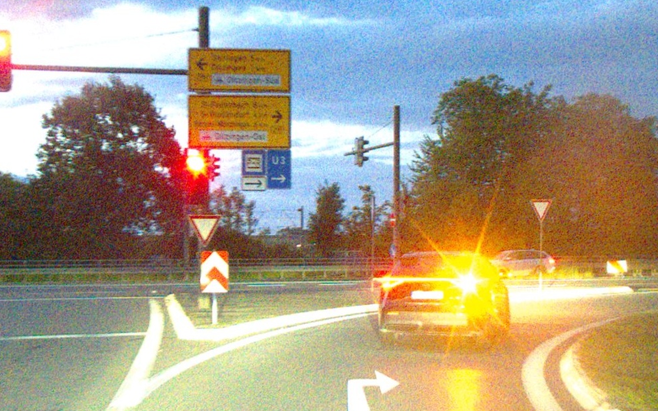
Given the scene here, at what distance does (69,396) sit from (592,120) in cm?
6935

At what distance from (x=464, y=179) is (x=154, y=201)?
23560mm

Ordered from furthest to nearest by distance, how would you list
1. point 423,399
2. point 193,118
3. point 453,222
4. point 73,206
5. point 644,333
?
point 453,222, point 73,206, point 193,118, point 644,333, point 423,399

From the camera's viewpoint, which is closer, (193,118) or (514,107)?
(193,118)

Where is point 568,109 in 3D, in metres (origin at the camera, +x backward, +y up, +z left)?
(-79.01, 6.54, -17.30)

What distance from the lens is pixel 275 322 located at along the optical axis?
2187cm

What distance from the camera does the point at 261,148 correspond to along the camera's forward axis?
28.1 m

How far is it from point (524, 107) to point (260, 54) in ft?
161

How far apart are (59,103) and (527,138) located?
3017cm

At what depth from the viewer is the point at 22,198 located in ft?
205

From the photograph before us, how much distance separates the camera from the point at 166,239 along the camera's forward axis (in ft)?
233

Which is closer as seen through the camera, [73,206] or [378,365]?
[378,365]

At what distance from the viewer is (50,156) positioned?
63675 mm

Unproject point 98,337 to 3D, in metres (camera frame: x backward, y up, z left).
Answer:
(-19.71, -2.36, 4.31)

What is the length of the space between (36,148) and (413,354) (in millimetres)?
50925

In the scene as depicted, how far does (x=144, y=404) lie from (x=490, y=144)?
2462 inches

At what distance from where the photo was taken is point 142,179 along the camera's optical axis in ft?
200

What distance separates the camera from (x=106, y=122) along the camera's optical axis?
67953mm

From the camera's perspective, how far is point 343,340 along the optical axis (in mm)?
19103

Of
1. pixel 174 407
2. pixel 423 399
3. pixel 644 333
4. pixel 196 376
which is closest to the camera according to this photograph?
pixel 174 407

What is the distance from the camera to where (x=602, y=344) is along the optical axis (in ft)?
57.3

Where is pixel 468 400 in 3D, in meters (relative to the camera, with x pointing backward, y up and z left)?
(-11.95, -2.08, -1.56)

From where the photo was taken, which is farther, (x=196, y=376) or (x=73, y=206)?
(x=73, y=206)
